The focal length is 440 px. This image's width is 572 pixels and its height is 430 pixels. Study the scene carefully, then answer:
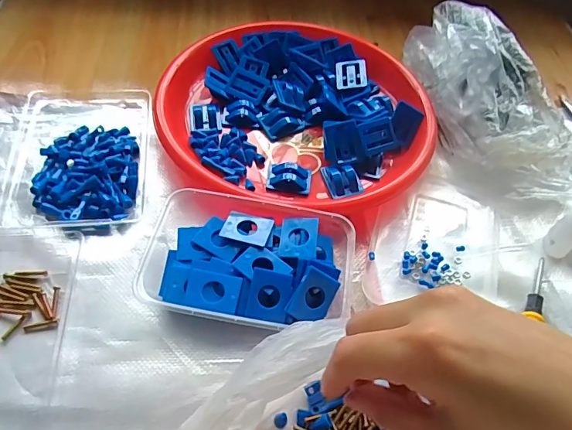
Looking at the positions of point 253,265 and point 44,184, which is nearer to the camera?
point 253,265

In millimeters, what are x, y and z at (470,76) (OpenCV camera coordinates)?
(198, -149, 472)

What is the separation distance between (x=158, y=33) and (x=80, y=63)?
11.5 cm

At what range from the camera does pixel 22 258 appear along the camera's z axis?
1.248 ft

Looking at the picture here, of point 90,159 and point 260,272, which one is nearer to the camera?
point 260,272

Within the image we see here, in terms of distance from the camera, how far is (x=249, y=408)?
0.947ft

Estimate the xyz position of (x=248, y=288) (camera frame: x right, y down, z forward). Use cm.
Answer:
(-3.0, 5.8, 34.8)

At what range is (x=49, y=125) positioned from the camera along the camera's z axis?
471mm

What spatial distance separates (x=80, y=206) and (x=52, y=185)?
1.47 inches

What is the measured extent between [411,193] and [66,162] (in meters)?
0.352

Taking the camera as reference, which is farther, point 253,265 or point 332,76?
point 332,76

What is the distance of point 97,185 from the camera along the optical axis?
1.363 ft

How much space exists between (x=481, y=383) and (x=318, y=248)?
22.7 centimetres

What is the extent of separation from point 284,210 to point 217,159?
0.108 meters

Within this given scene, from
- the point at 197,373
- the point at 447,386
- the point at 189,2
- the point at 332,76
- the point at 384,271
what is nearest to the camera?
the point at 447,386

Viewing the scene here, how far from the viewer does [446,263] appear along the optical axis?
0.403 meters

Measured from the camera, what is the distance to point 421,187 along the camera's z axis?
468 mm

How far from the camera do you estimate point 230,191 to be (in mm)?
406

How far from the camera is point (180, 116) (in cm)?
47.4

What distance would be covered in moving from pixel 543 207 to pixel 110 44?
1.835 ft

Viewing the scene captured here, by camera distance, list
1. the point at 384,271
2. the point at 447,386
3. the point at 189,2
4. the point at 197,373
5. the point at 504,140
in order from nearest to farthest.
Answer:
the point at 447,386, the point at 197,373, the point at 384,271, the point at 504,140, the point at 189,2

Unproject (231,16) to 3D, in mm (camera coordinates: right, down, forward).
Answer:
(-79, -286, 635)

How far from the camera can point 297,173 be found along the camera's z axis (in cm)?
44.6
